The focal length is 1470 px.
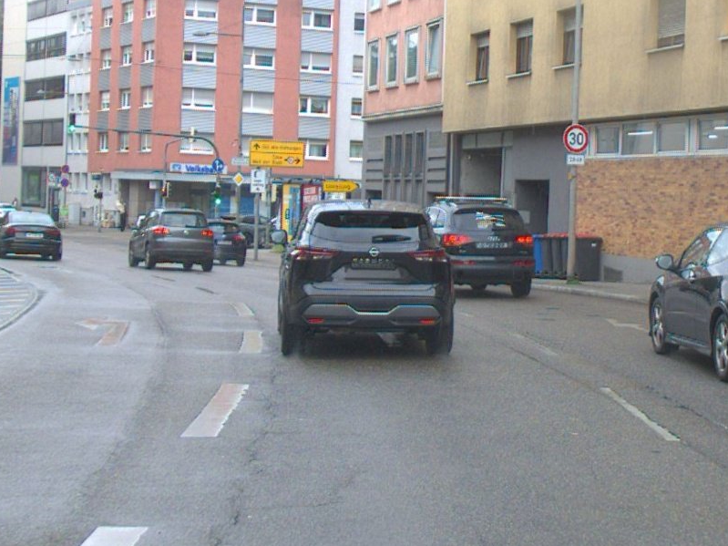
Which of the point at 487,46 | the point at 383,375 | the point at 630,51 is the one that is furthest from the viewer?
the point at 487,46

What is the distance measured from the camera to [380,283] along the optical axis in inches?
581

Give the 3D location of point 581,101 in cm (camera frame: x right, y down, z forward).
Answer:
(522, -391, 3494)

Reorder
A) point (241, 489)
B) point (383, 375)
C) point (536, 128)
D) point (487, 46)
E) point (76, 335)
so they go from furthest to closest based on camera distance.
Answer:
1. point (487, 46)
2. point (536, 128)
3. point (76, 335)
4. point (383, 375)
5. point (241, 489)

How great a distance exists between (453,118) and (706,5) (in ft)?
52.0

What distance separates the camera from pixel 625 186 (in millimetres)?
33828

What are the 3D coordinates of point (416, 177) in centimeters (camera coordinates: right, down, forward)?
(176, -306, 4926)

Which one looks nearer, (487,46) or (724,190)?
(724,190)

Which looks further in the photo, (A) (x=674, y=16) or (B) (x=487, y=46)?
(B) (x=487, y=46)

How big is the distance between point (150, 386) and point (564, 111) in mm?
24624

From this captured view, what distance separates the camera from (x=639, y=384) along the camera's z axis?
1320 cm

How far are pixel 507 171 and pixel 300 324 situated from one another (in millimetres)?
27508

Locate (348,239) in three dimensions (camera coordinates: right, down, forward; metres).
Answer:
(-0.15, -0.32, 14.76)

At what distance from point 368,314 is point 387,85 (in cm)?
3826

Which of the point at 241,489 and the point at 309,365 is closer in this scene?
the point at 241,489

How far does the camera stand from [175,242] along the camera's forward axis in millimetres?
39923

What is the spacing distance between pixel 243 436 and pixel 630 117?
24.9 meters

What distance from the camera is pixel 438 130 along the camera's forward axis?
47.3 m

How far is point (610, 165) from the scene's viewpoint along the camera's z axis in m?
34.5

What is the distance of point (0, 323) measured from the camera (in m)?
19.8

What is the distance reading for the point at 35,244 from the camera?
45156 millimetres

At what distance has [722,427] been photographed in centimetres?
1062

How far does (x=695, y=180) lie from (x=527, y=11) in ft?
32.4
